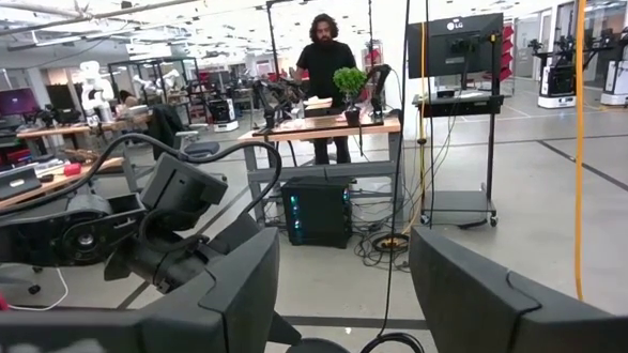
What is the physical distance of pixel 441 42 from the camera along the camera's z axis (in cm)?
232.0

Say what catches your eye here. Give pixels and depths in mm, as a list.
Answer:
- person (324, 61): 2806 mm

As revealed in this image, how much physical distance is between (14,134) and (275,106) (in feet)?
9.461

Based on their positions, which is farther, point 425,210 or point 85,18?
point 85,18

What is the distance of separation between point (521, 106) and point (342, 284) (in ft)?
18.762

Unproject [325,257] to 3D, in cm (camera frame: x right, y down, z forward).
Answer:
(8.3, 57.7, 246.6)

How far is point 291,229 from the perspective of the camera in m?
2.673

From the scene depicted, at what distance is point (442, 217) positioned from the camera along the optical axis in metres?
2.760

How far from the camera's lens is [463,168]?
12.162 feet

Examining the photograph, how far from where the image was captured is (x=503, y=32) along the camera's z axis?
2169 mm

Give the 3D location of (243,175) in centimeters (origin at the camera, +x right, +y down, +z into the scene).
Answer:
(-88.6, -0.6, 433.6)

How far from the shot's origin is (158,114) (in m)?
3.718

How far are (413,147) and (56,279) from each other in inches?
113.73

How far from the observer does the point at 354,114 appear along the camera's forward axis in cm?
263.6

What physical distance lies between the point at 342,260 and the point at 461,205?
3.568 feet

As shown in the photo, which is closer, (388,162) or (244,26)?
(388,162)

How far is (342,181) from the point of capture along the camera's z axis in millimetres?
2525

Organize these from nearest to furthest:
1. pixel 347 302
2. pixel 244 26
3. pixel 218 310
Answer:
pixel 218 310, pixel 347 302, pixel 244 26
